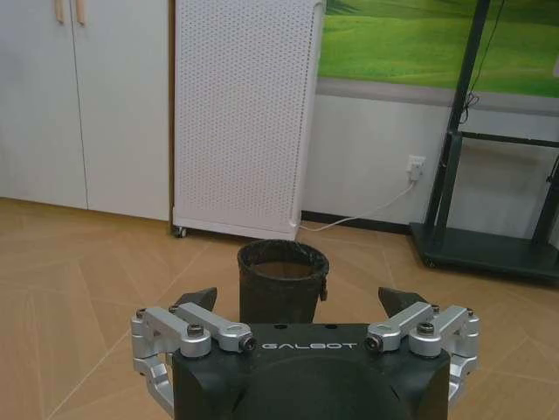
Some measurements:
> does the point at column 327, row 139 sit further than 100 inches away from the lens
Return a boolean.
false
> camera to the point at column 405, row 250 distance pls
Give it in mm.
approx. 1689 millimetres
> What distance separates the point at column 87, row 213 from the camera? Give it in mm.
approx. 1720 millimetres
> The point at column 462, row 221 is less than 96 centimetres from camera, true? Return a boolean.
false
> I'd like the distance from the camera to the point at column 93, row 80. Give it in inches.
approx. 55.2 inches
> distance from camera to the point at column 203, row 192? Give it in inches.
approx. 58.7 inches
